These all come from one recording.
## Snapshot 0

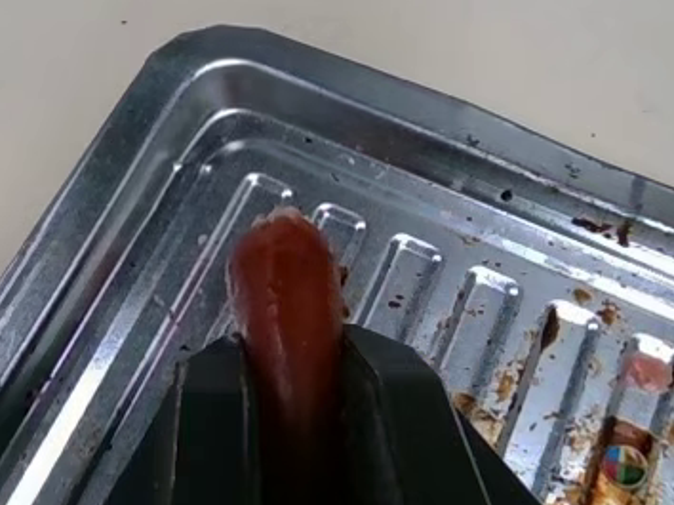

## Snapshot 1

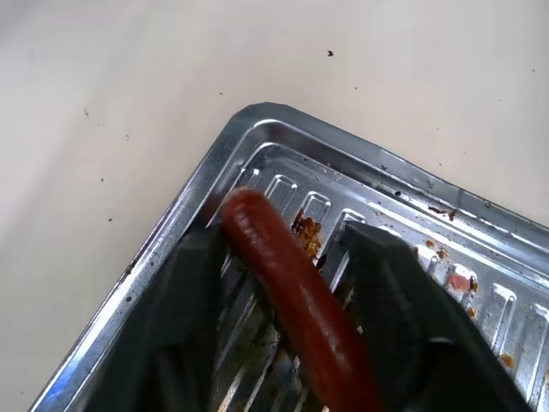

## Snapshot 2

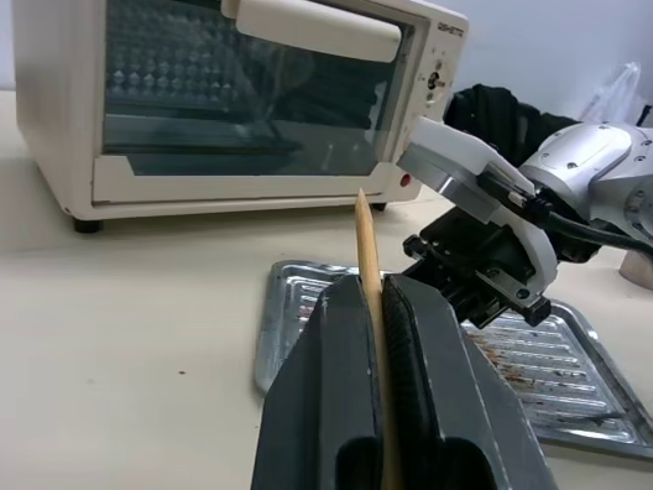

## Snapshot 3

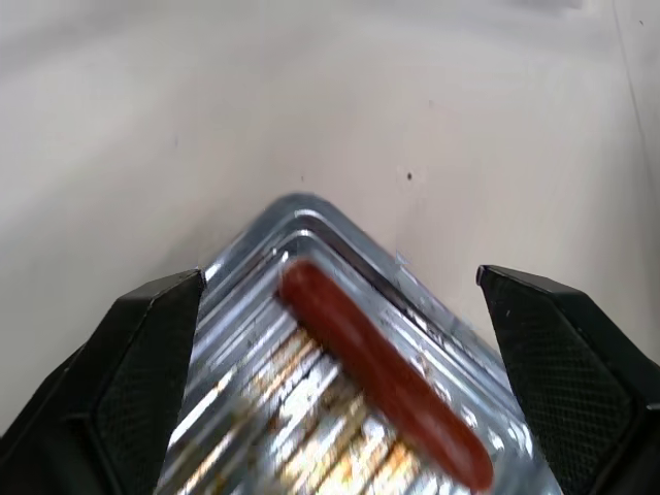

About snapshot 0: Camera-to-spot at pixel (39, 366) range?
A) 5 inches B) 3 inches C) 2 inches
A
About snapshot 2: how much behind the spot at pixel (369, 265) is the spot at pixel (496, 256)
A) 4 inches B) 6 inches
B
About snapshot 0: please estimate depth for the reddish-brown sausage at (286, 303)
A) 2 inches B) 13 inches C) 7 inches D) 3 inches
D
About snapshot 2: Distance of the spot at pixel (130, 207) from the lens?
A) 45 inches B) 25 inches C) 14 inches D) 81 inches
C
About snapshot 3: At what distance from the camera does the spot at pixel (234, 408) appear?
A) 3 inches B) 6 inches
B
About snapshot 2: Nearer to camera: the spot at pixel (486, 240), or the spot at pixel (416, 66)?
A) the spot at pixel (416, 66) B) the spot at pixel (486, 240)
B
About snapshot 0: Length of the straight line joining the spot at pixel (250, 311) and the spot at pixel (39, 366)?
2 inches.
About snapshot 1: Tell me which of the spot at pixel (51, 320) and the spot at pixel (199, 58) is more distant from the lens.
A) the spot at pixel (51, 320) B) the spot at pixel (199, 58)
B
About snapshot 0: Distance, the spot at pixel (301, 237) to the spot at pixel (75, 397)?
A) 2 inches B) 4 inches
A
